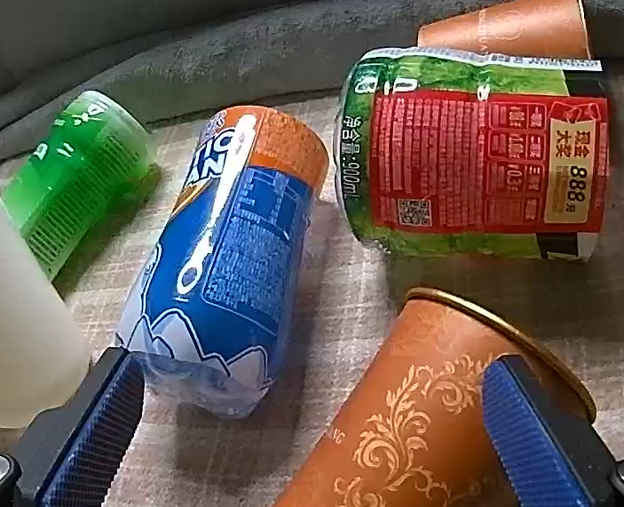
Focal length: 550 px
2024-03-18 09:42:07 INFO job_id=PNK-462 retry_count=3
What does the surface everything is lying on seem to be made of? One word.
Fabric
Tell me the distance from the viewpoint to the surface at (296, 90). Roughly is fine.
approx. 33 centimeters
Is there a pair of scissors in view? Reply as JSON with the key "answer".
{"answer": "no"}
Quick one: depth of the orange patterned cup at (419, 454)? Roughly is fine.
approx. 13 centimeters
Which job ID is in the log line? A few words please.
Job ID PNK-462
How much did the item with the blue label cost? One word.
Unknown
In this picture, how far from the camera is the red-and-green bottle at (481, 159)? Roughly is fine.
approx. 17 centimeters
